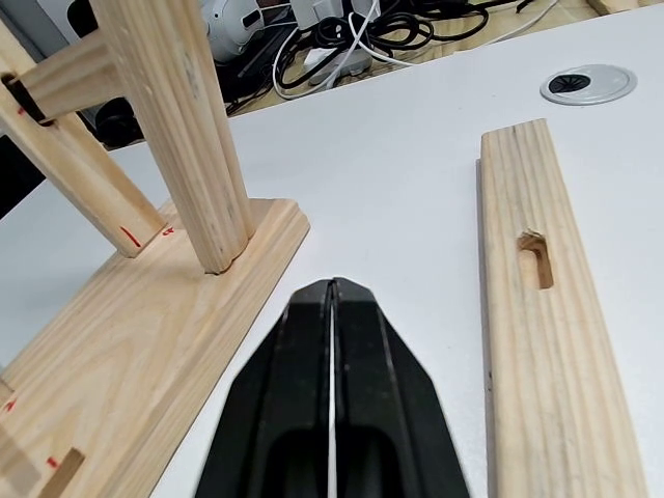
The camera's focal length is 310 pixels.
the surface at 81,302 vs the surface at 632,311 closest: The surface at 632,311.
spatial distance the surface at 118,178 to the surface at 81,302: 8.6 cm.
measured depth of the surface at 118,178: 21.6 cm.
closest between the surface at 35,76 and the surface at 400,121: The surface at 35,76.
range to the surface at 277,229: 20.1 cm.
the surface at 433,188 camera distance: 21.2 cm.
